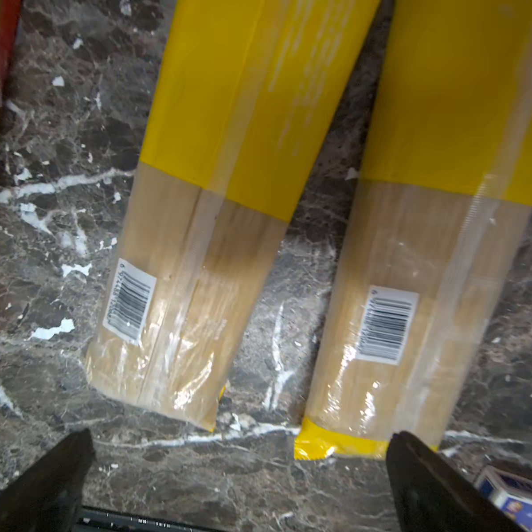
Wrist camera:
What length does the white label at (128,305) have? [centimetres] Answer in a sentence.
The span of the white label at (128,305) along its longest direction is 3.8 centimetres.

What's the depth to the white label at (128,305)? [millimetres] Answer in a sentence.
The white label at (128,305) has a depth from the camera of 160 millimetres.

